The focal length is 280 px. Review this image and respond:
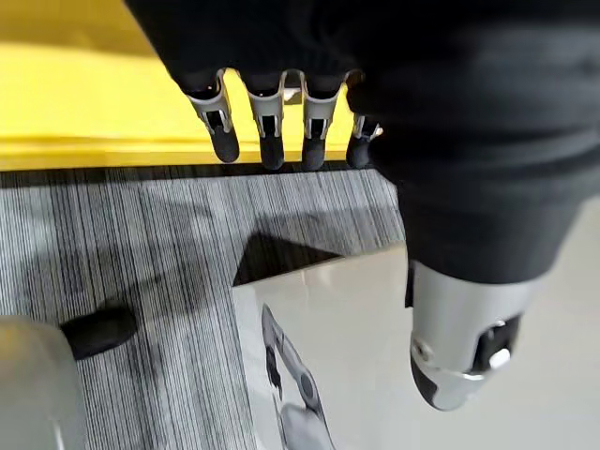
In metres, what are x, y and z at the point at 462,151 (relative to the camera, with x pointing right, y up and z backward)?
(0.028, 0.015, -0.052)

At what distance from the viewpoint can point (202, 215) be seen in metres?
0.596

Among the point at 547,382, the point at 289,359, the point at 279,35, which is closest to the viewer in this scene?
the point at 279,35

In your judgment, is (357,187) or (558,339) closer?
(558,339)

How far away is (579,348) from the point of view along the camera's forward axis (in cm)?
12.3

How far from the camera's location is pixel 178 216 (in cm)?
57.5

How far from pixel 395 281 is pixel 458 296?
5.57 inches

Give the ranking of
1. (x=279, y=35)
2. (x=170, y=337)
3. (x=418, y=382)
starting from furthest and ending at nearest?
1. (x=170, y=337)
2. (x=418, y=382)
3. (x=279, y=35)

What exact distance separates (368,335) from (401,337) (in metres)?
0.035

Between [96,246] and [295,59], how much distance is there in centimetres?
58.4

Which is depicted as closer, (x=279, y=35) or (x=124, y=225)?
(x=279, y=35)

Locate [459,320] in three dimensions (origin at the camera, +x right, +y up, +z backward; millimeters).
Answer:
(39, -23, -73)

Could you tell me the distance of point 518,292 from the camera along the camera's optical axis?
0.209 ft

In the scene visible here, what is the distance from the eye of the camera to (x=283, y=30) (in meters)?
0.064

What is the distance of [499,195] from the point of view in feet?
0.173

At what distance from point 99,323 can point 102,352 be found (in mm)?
54

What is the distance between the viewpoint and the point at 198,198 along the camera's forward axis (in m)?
0.600

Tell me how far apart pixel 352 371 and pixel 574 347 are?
0.561 feet

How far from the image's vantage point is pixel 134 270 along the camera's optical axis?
524mm

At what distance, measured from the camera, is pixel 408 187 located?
2.53 inches

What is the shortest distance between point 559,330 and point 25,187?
2.326 ft

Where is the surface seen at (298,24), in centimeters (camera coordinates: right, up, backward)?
(-0.3, 4.5, -6.1)
